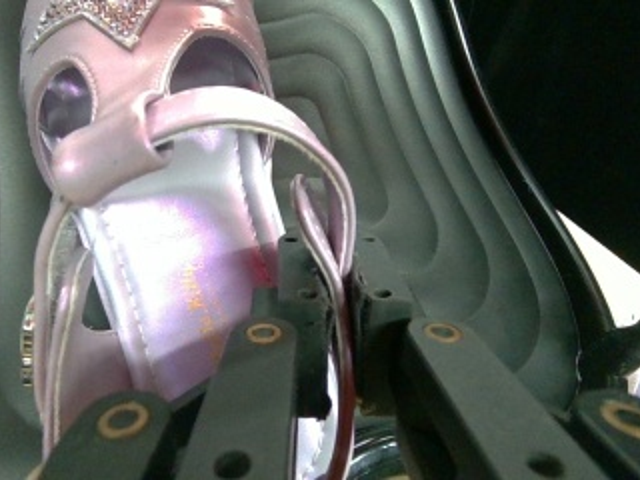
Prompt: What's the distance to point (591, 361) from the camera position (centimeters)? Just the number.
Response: 18.8

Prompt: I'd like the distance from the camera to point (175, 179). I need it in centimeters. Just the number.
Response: 10.8

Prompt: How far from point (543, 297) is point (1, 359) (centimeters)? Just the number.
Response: 19.9

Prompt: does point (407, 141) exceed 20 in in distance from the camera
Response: nope

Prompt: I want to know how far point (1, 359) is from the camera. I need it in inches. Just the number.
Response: 3.9

